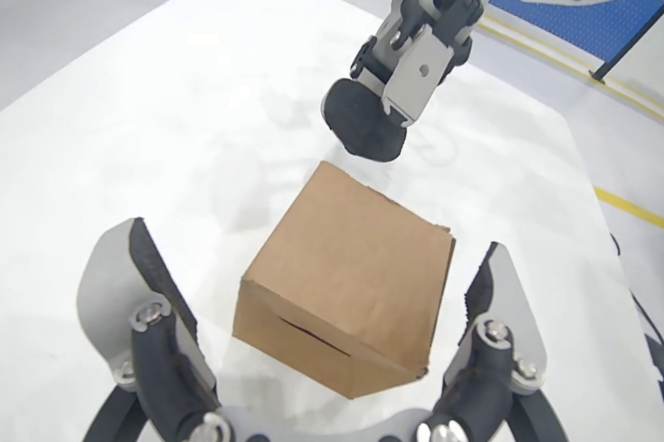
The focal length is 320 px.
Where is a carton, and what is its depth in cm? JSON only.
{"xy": [345, 284], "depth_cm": 12.9}
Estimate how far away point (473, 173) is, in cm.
35.0
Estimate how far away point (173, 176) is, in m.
0.227
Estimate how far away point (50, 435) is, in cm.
13.2
